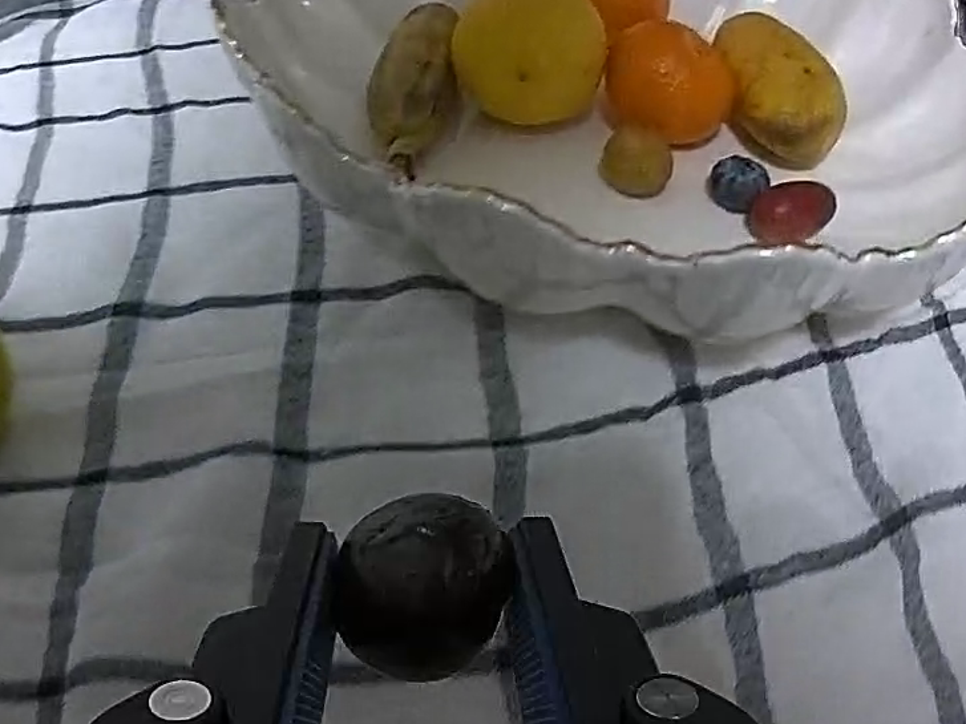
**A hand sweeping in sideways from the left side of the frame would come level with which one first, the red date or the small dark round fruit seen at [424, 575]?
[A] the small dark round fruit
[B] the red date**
A

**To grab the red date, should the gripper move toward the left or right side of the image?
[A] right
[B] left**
A

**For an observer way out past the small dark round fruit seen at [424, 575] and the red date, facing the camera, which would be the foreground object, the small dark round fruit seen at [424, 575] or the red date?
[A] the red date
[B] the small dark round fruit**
A

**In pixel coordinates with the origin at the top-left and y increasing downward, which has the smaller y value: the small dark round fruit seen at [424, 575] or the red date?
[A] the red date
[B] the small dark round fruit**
A

